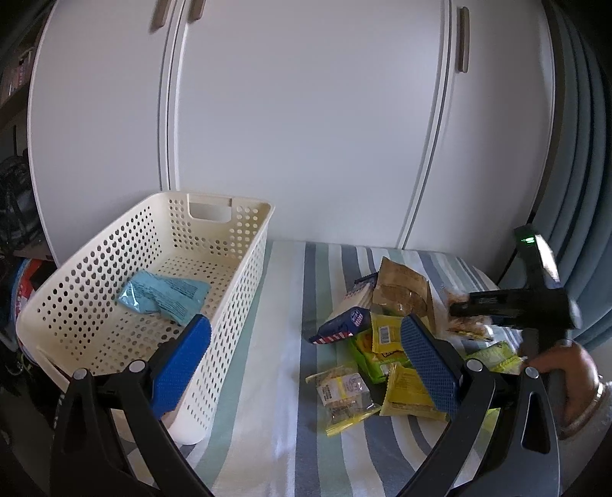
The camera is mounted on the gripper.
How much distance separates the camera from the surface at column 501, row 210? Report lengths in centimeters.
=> around 44.3cm
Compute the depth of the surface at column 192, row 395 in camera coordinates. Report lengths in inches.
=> around 4.5in
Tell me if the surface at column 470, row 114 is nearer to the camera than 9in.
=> no
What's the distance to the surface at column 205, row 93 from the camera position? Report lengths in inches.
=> around 11.0in
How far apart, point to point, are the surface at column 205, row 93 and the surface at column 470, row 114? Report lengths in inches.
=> around 18.8in
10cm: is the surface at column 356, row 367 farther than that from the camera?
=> yes
